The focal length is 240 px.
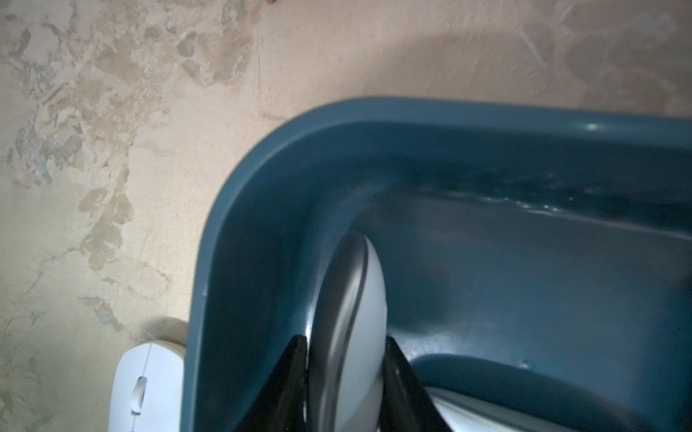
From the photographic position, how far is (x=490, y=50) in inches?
4.31

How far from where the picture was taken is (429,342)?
0.394 ft

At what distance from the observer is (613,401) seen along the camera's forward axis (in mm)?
104

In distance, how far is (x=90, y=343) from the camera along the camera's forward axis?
0.578 ft

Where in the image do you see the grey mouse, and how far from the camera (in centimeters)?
(348, 284), 8.2 centimeters

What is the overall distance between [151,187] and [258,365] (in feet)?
0.42

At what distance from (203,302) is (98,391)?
197 millimetres

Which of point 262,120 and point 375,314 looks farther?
point 262,120

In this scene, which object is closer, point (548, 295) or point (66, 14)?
point (548, 295)

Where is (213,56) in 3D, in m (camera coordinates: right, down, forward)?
(-0.075, -0.086, 0.142)

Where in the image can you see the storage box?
(262, 187)

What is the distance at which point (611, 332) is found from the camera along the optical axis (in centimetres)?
10.3

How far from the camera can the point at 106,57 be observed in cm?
15.9

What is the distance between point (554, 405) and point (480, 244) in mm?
73

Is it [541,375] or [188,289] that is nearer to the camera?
[541,375]

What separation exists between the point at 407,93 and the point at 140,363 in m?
0.20

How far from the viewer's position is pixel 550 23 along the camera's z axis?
104 millimetres

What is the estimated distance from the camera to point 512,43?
0.352ft

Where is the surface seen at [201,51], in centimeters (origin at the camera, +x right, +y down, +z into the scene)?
(-8.3, -9.0, 14.4)
